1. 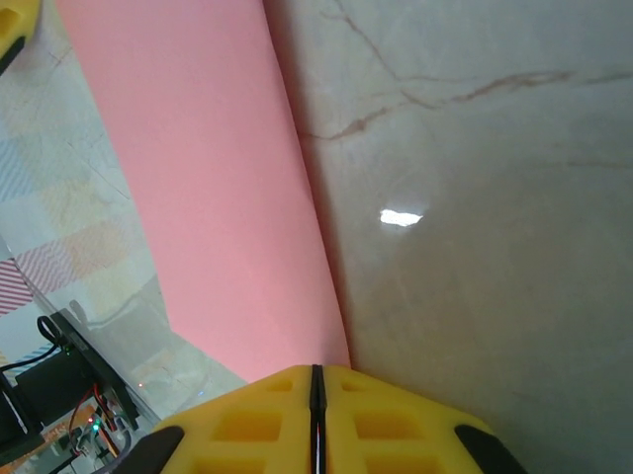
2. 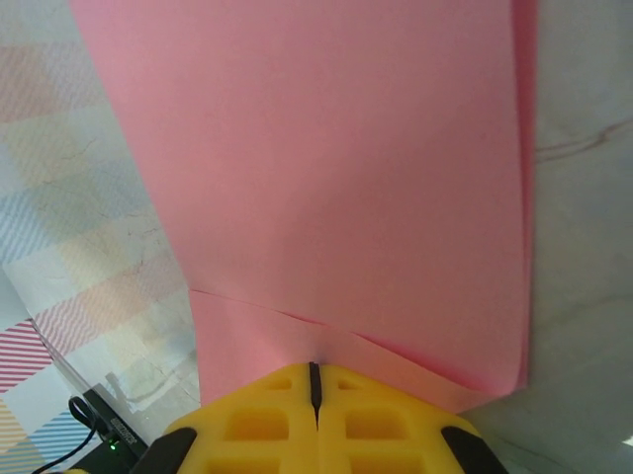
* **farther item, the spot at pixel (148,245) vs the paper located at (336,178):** spot at pixel (148,245)
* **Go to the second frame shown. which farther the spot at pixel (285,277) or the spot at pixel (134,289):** spot at pixel (134,289)
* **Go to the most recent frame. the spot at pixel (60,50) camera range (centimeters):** 11.0
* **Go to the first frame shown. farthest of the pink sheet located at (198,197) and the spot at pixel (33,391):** spot at pixel (33,391)
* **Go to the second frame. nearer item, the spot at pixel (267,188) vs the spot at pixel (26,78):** spot at pixel (267,188)
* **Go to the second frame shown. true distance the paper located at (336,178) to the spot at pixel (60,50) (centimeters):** 9.9
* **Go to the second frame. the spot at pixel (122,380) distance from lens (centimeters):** 28.2
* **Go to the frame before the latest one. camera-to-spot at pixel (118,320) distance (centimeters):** 25.4
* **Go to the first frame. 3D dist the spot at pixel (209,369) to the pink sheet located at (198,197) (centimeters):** 8.4
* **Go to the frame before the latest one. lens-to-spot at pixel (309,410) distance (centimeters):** 6.9
